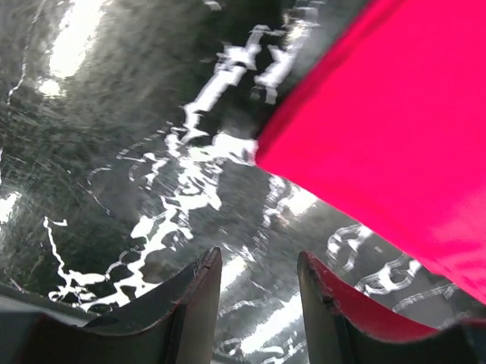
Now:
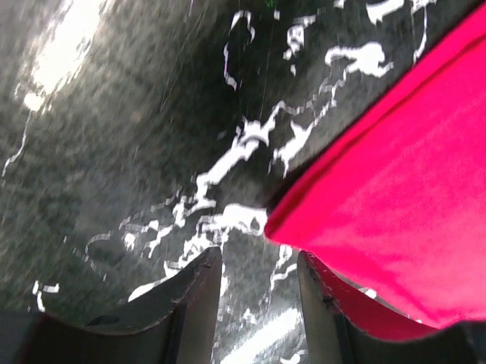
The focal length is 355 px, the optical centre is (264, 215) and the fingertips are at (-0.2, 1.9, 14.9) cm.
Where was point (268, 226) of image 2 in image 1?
[258, 155]
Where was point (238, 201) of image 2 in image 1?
[228, 130]
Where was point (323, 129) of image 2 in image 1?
[303, 51]
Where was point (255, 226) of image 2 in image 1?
[245, 157]
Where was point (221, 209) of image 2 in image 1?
[212, 139]
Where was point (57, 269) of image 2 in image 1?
[64, 203]
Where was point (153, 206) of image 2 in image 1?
[147, 137]
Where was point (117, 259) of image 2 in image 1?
[118, 192]
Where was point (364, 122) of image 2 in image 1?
[346, 41]
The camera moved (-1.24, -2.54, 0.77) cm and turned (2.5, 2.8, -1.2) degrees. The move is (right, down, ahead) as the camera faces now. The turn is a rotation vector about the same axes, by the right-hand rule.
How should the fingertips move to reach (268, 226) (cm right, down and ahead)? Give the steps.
In image 1: (258, 155)
Lens distortion: small
Corrected for the turn = (258, 155) rotated by (-2.5, -2.8, 1.2) degrees = (242, 170)
Disparity in y = 170 − 226 = -56 px
Pixels from centre = 170 − 215 = -45 px
Depth = (focal length × move down − pixels from centre × move ahead) ÷ disparity = (355 × (-2.54) − (-45) × 0.77) ÷ (-56) = (-901.7 − (-34.65)) ÷ (-56) = -867.05 ÷ (-56) = 15.5 cm
Right of the camera = (x − centre x) × depth ÷ focal length = (268 − 264) × 15.5 ÷ 355 = 0.2 cm
Down from the camera = (y − centre y) × depth ÷ focal length = (226 − 215) × 15.5 ÷ 355 = 0.5 cm
Offset = (right, down, depth) − fingertips = (0.2, 0.5, 15.5) − (-0.2, 1.9, 14.9) = (0.4, -1.4, 0.6) cm
Is that point where the fingertips would close? maybe
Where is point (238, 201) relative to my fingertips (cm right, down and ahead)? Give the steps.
In image 1: (228, 130)
Lens distortion: small
Corrected for the turn = (228, 130) rotated by (-2.5, -2.8, 1.2) degrees = (212, 145)
Disparity in y = 145 − 201 = -56 px
Pixels from centre = 145 − 215 = -70 px
Depth = (focal length × move down − pixels from centre × move ahead) ÷ disparity = (355 × (-2.54) − (-70) × 0.77) ÷ (-56) = (-901.7 − (-53.9)) ÷ (-56) = -847.8 ÷ (-56) = 15.1 cm
Right of the camera = (x − centre x) × depth ÷ focal length = (238 − 264) × 15.1 ÷ 355 = -1.1 cm
Down from the camera = (y − centre y) × depth ÷ focal length = (201 − 215) × 15.1 ÷ 355 = -0.6 cm
Offset = (right, down, depth) − fingertips = (-1.1, -0.6, 15.1) − (-0.2, 1.9, 14.9) = (-0.9, -2.5, 0.2) cm
Is that point where the fingertips would close? no
